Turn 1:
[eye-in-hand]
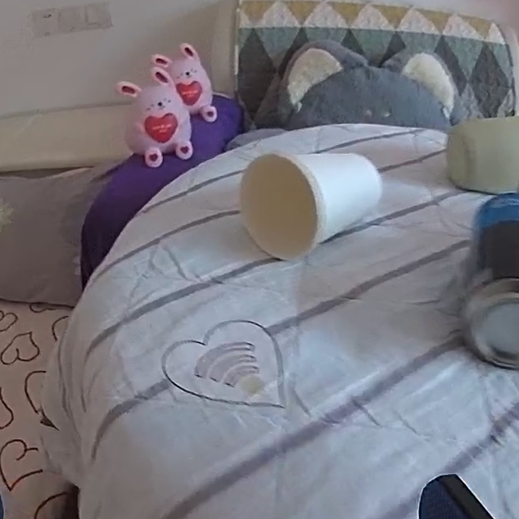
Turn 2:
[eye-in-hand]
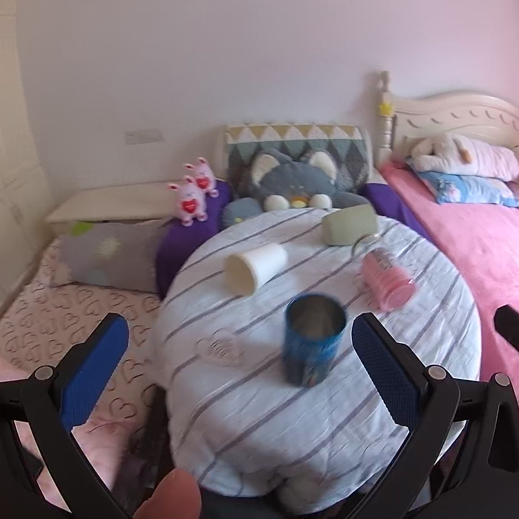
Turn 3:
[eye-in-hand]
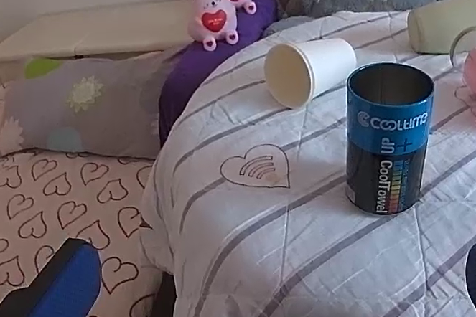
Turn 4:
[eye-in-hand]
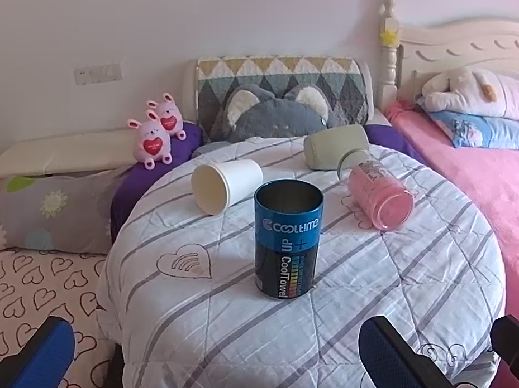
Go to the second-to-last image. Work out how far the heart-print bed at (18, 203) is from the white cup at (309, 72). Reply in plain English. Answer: About 95.9 cm.
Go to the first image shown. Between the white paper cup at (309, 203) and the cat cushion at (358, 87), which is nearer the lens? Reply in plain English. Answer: The white paper cup, it seems.
